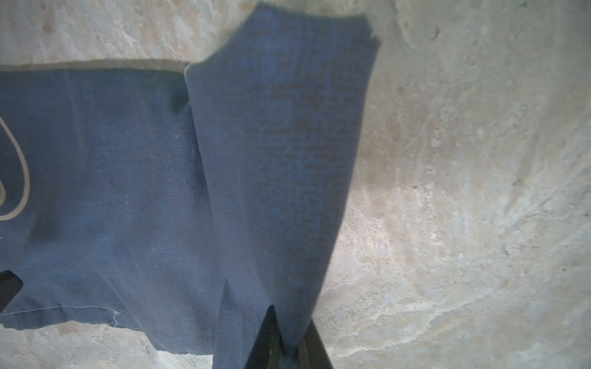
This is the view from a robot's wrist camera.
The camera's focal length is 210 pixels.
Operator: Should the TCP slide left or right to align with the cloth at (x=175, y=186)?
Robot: left
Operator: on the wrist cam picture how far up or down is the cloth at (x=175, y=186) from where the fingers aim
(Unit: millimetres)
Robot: up 25
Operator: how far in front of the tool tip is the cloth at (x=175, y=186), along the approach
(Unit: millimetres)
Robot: 70
